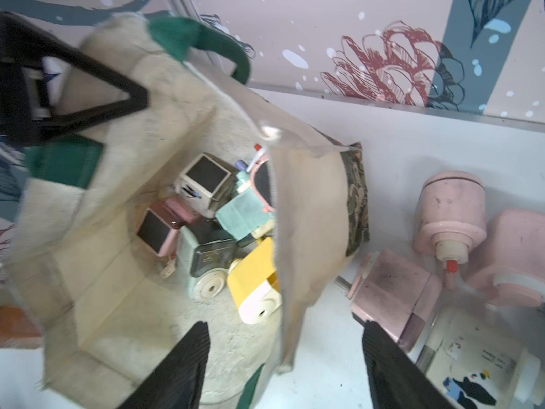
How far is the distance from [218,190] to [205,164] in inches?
1.70

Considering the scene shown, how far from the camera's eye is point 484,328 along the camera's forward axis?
0.191 meters

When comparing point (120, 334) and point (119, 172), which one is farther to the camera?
point (120, 334)

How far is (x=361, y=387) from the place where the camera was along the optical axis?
24.0 cm

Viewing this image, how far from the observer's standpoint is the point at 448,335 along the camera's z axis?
0.651 ft

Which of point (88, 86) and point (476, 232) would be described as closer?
point (88, 86)

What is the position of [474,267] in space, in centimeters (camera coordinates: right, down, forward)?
(20.5, 6.0, 22.1)

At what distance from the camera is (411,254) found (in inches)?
11.16

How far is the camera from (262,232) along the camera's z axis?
1.043 ft

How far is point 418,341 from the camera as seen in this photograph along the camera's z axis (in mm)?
213

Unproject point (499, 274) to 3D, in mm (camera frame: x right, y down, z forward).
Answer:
(203, 58, 193)

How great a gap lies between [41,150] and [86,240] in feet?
0.381

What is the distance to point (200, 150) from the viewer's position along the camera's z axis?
33.2cm

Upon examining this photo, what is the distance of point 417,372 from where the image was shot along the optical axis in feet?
0.215

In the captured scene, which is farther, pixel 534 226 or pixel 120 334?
pixel 120 334

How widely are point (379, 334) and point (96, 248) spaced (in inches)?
12.05

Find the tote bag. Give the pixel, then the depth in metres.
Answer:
(103, 283), 0.277 metres

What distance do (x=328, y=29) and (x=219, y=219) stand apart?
15.06 inches
